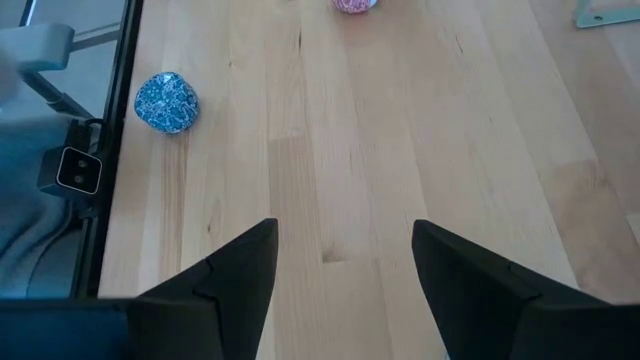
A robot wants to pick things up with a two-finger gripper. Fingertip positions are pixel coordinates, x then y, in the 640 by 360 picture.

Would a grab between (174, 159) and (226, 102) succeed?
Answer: No

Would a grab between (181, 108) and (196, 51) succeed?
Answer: No

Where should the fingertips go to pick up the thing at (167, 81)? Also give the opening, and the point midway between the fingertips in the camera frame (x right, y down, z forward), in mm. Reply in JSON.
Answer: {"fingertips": [[150, 137], [200, 83]], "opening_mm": 83, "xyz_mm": [-161, -77, 366]}

